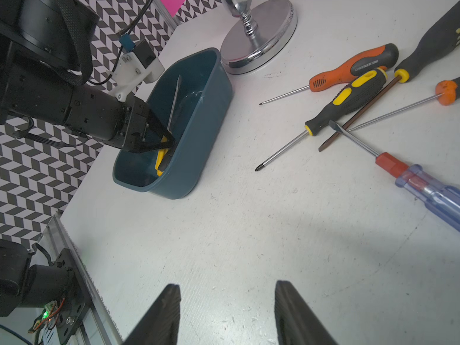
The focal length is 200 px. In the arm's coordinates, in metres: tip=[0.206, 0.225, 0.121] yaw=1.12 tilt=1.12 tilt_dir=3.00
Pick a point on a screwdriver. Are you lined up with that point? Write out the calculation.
Screwdriver: at (444, 201)
Spot straight below the gripper: (281, 299)
Offset right in the image ≈ 0.125 m
Offset up in the image ≈ 0.050 m
Image right, in the arm's axes = (cos(yaw), sin(yaw)) = (cos(1.12), sin(1.12)) = (0.436, 0.900)
Image up, in the arm's axes = (-sin(yaw), cos(yaw)) = (-0.900, 0.436)
Move = offset right × image right + offset up × image up = 0.125 × (0.436, 0.900) + 0.050 × (-0.900, 0.436) = (0.009, 0.134) m
Target = tip + move = (0.206, 0.225) + (0.009, 0.134) = (0.215, 0.359) m
Distance to move = √(0.009² + 0.134²) = 0.134 m
Lined up (within 0.02 m)? 0.134 ≥ 0.02, so no
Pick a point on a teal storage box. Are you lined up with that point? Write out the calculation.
Teal storage box: at (204, 96)
Spot straight below the gripper: (281, 299)
Offset right in the image ≈ -0.048 m
Offset up in the image ≈ 0.225 m
Image right, in the arm's axes = (cos(yaw), sin(yaw)) = (cos(1.12), sin(1.12)) = (0.436, 0.900)
Image up, in the arm's axes = (-sin(yaw), cos(yaw)) = (-0.900, 0.436)
Move = offset right × image right + offset up × image up = -0.048 × (0.436, 0.900) + 0.225 × (-0.900, 0.436) = (-0.223, 0.055) m
Target = tip + move = (0.206, 0.225) + (-0.223, 0.055) = (-0.017, 0.280) m
Distance to move = √((-0.223)² + 0.055²) = 0.230 m
Lined up (within 0.02 m)? 0.230 ≥ 0.02, so no
